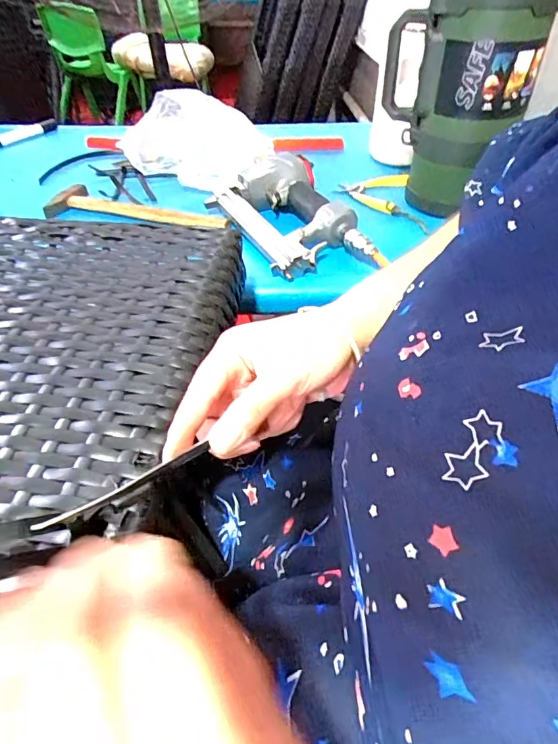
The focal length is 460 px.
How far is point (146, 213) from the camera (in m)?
0.682
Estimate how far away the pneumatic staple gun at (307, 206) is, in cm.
62.9
